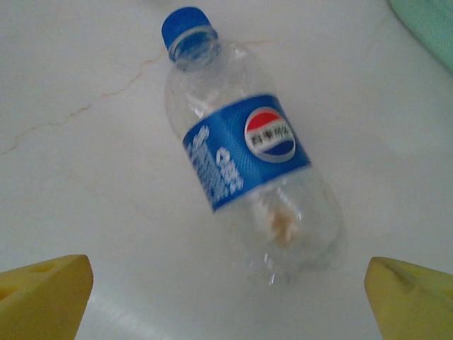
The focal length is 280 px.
In the image, which vertical direction moves the gripper away from the blue Pepsi label?

down

Say whether the blue-capped bottle is more than 0.008 metres off the line the gripper points along. Answer yes or no.

yes

Does the gripper undershoot the blue-capped bottle with its fingertips when it advances 0.089 metres in its pointing direction? Answer yes or no.

no

